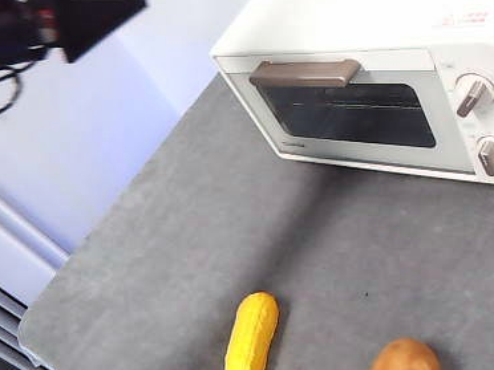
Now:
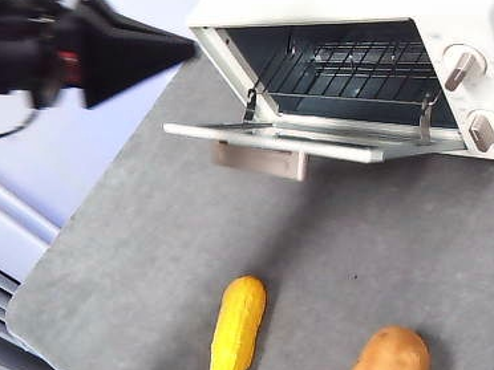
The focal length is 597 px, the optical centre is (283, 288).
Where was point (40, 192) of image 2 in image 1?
[51, 218]
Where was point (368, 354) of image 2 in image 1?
[381, 364]
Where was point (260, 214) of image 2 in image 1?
[274, 235]
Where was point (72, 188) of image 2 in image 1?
[82, 215]
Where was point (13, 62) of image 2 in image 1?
moved
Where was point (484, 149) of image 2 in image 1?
[492, 173]
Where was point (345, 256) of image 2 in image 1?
[357, 275]
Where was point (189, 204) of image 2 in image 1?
[203, 226]
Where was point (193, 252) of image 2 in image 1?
[207, 271]
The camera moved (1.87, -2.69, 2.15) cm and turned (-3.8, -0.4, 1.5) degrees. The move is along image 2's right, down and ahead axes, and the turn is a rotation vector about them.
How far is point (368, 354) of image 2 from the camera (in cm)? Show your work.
In image 1: (381, 364)
Lens distortion: small
Without the rotation = (381, 364) rotated by (3.8, 0.4, -1.5) degrees = (386, 321)
Disparity in y = 321 - 354 = -33 px
Pixels from centre = 321 - 288 = 33 px
Depth = (focal length · move down - pixels from centre · move ahead) / disparity = (597 · (-2.69) - 33 · 2.15) / (-33) = (-1605.93 - 70.95) / (-33) = -1676.88 / (-33) = 50.8 cm
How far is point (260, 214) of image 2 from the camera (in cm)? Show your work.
In image 1: (274, 235)
Lens distortion: small
Without the rotation = (274, 235) rotated by (3.8, 0.4, -1.5) degrees = (276, 195)
Disparity in y = 195 - 214 = -19 px
Pixels from centre = 195 - 288 = -93 px
Depth = (focal length · move down - pixels from centre · move ahead) / disparity = (597 · (-2.69) - (-93) · 2.15) / (-19) = (-1605.93 - (-199.95)) / (-19) = -1405.98 / (-19) = 74.0 cm
